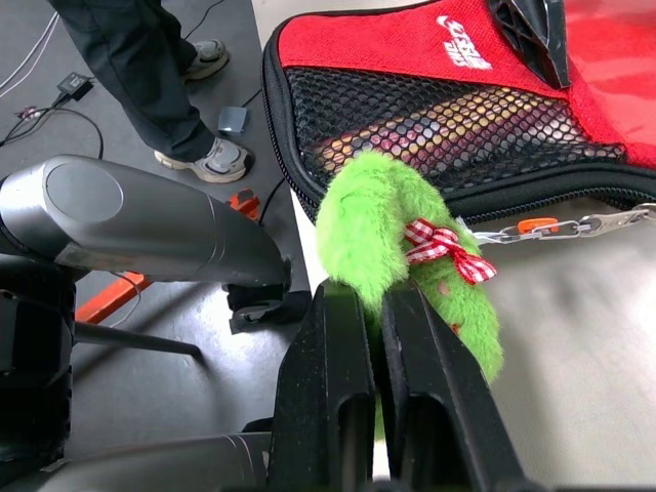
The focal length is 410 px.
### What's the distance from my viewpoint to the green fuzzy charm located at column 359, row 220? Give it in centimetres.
Around 8.8 cm.

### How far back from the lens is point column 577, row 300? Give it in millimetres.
Roughly 154 mm.

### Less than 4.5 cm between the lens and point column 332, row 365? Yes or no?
No

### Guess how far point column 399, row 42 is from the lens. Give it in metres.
Point column 399, row 42 sits about 0.183 m away.

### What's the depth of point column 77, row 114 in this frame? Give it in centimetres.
About 130.2 cm from the camera.

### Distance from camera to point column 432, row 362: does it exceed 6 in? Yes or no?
No

